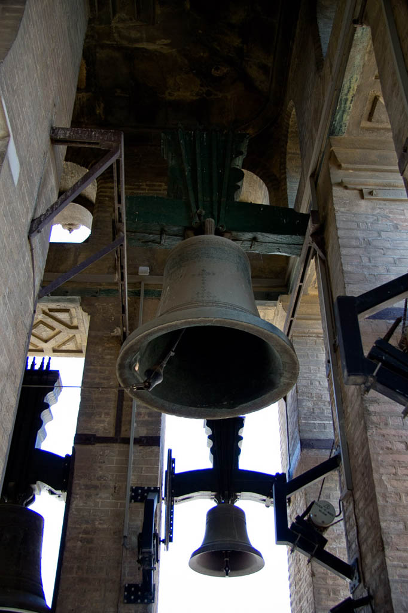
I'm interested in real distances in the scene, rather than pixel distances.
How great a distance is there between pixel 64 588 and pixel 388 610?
3.75 metres

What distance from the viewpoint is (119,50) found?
35.8 ft

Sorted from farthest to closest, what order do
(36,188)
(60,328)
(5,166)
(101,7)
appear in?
(60,328) → (101,7) → (36,188) → (5,166)

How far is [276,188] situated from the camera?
10852mm

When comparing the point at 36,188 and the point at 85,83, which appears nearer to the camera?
the point at 36,188

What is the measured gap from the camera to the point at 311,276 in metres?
8.71

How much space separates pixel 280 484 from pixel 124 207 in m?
3.01

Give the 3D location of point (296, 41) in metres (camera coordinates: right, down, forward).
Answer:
(1.35, -3.85, 9.69)

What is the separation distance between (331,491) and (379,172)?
379 cm

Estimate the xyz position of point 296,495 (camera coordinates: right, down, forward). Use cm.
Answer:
(121, 248, 871)

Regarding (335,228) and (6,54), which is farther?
(335,228)

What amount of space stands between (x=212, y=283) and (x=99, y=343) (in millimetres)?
4648

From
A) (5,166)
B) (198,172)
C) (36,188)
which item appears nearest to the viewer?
(5,166)

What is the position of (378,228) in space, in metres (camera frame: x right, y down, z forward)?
(1.73, -0.77, 6.60)

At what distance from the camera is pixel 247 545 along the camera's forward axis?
6.16 metres

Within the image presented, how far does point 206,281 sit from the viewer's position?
4664 millimetres

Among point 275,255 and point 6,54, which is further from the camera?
point 275,255

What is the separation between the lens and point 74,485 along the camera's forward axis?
761 centimetres

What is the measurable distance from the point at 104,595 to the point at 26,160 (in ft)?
14.6

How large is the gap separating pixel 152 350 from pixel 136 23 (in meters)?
6.65

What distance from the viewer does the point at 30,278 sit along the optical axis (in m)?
5.59

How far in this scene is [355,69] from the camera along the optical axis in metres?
6.80

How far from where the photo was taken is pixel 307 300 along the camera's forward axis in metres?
9.41
